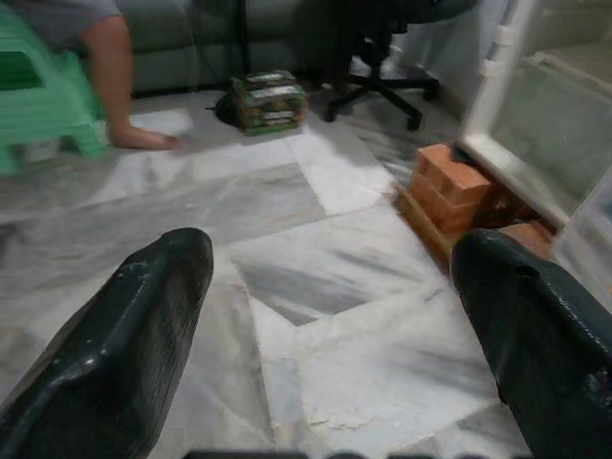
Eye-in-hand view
The brown block @ 462,185 — real length? In cm, please. Round it. Just the number.
Answer:
21
i need the depth for the brown block @ 462,185
In cm, please. Round it. Just the number.
Answer:
96
I'm about to grab the brown block @ 462,185. How wide is it? In cm, please. Round it. Just the number.
Answer:
9
